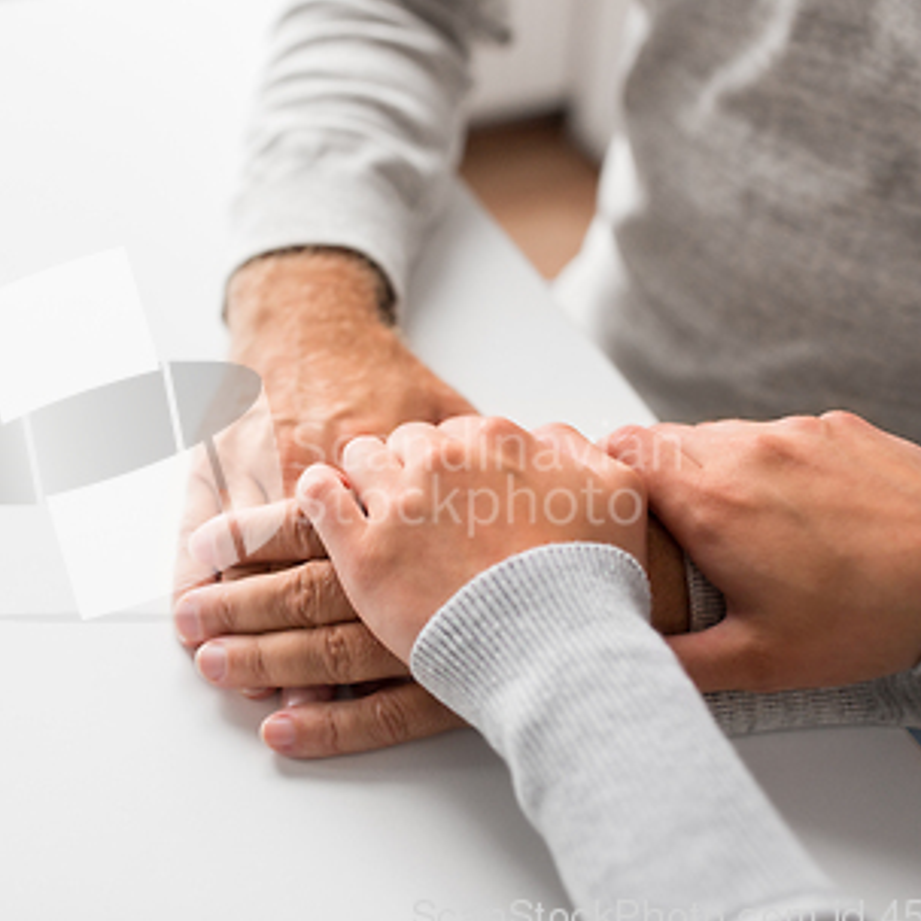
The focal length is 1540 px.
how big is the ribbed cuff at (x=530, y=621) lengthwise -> 8.5 cm
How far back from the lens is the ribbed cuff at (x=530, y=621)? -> 51.7 cm
